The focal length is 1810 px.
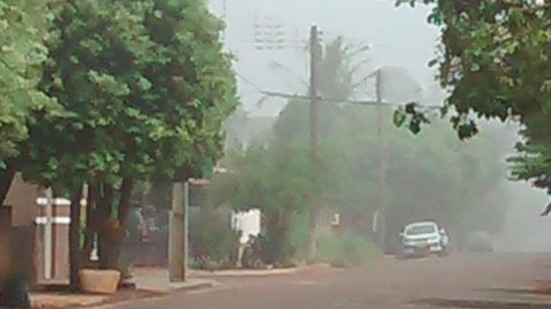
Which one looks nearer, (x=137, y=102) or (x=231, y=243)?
(x=137, y=102)

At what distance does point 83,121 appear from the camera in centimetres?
3613

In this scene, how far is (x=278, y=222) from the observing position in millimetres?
73866

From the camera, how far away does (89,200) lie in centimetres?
4802

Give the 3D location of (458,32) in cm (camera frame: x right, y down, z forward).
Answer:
(184, -123, 1815)

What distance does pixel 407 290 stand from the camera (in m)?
49.4

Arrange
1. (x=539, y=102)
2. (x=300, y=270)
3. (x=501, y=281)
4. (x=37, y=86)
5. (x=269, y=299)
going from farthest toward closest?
(x=300, y=270)
(x=501, y=281)
(x=269, y=299)
(x=37, y=86)
(x=539, y=102)

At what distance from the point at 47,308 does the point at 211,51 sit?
6.59 m

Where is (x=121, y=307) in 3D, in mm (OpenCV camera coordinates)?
(-3422, 3401, 40164)

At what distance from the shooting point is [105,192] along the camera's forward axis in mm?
47573

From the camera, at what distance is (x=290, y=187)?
237 ft

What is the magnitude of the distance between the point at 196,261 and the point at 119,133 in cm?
3472

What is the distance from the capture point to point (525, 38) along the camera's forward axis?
17284mm

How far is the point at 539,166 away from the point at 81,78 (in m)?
11.4

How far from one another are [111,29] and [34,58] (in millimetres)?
7369

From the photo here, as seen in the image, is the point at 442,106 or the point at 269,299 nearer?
the point at 442,106

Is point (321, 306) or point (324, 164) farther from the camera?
point (324, 164)

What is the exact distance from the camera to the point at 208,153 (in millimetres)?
45722

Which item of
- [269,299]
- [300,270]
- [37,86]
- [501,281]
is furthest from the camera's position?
[300,270]

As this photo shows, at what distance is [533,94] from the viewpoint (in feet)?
58.4

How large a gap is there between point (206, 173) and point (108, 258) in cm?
350

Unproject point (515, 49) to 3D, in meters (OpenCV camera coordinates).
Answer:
(2.36, -1.03, 17.71)

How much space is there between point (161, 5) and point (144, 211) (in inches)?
1376
